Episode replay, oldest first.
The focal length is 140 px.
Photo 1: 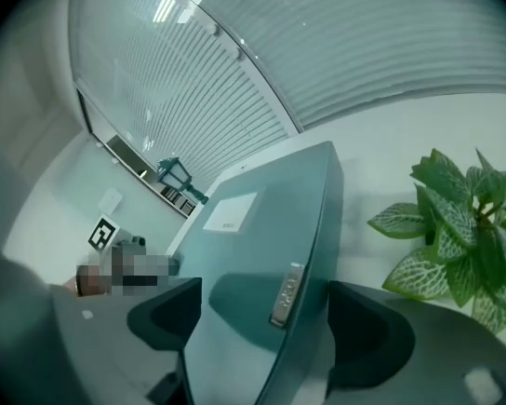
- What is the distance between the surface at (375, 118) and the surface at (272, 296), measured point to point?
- 13 inches
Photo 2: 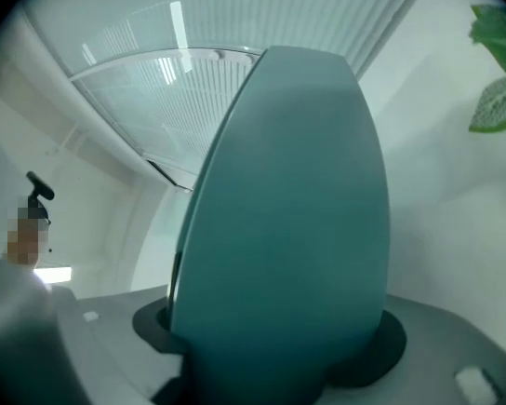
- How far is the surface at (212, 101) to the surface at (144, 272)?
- 100 inches
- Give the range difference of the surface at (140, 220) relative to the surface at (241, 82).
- 65 inches
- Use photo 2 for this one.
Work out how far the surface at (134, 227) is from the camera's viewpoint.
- 78 inches
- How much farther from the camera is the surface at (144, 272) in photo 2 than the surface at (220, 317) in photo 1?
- 68 inches
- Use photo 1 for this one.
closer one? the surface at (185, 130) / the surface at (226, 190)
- the surface at (226, 190)
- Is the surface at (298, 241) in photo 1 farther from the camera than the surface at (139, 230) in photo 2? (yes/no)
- no
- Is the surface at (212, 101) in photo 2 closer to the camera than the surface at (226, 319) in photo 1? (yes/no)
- no
